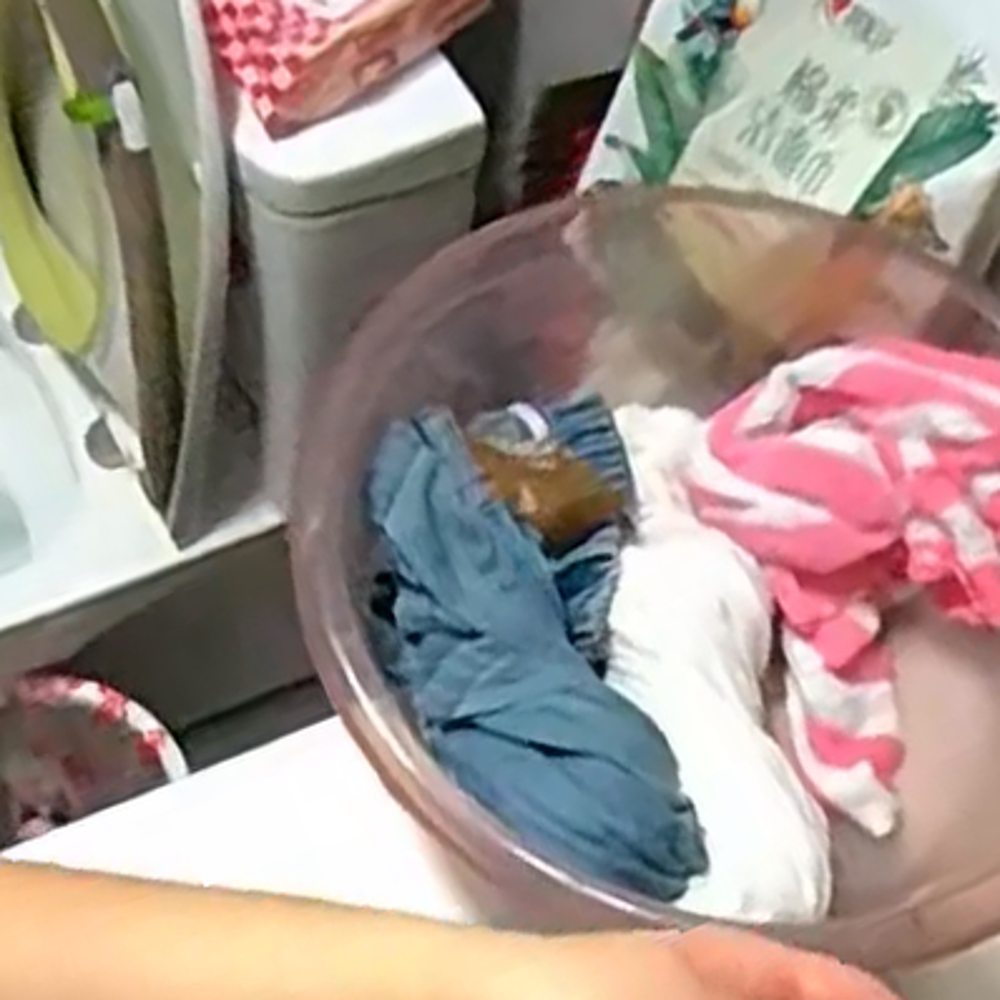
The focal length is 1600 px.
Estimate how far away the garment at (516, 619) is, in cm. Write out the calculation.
Edges: (566, 403), (667, 902)
Actual size: about 20.9 cm
Apparent size = sqrt((667 - 566)^2 + (902 - 403)^2) = 509 px
Depth = focal length * actual size / apparent size = 1600 * 20.9 / 509 = 65.7 cm
